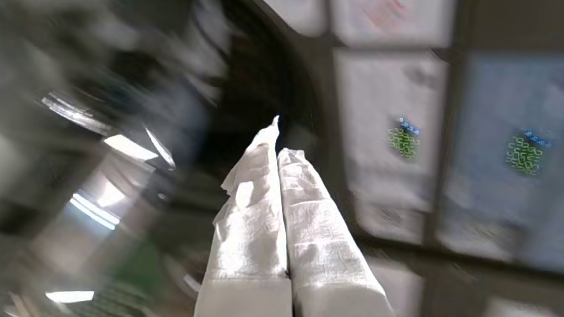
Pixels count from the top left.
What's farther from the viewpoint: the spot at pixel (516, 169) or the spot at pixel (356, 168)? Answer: spot at pixel (356, 168)
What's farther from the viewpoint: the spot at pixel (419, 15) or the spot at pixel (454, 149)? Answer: spot at pixel (454, 149)
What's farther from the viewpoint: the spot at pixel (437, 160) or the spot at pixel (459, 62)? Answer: spot at pixel (437, 160)
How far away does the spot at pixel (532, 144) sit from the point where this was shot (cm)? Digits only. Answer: 51.7
